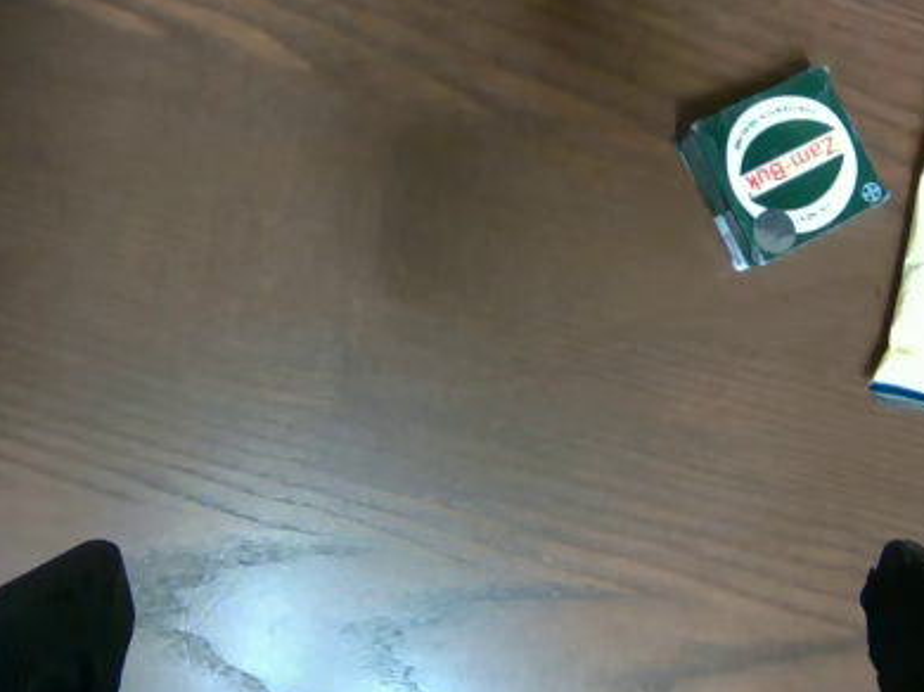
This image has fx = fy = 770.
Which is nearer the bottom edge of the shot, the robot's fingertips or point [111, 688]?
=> Point [111, 688].
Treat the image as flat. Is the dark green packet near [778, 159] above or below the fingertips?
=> Above.
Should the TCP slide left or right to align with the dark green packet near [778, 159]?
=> Right.
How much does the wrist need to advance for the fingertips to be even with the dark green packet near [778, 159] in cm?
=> 23 cm.
